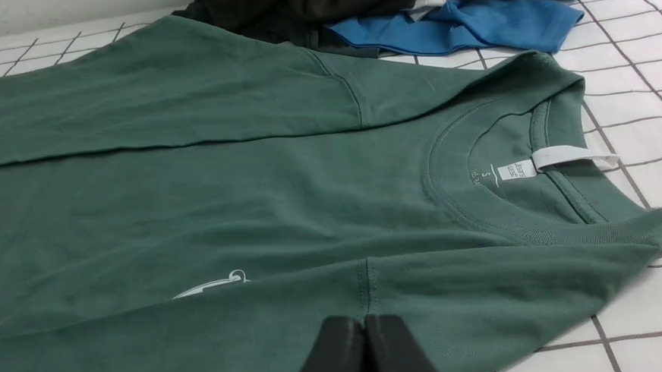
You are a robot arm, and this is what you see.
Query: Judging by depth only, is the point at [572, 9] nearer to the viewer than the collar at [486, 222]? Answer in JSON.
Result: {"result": false}
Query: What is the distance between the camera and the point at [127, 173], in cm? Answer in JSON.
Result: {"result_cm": 47.2}
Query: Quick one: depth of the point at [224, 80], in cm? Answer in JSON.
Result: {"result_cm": 55.4}
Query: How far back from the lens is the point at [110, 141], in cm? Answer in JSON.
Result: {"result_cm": 50.3}
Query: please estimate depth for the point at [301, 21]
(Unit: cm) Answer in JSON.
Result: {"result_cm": 59.6}
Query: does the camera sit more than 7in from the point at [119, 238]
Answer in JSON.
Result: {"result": true}
